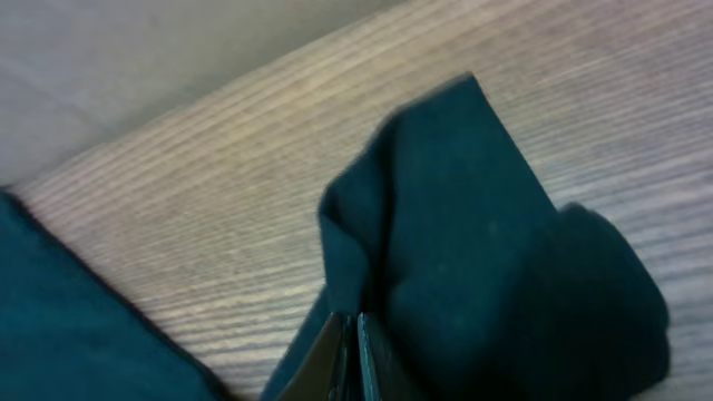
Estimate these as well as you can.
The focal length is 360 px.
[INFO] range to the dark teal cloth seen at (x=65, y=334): 182 mm
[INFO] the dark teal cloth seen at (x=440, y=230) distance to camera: 133 mm
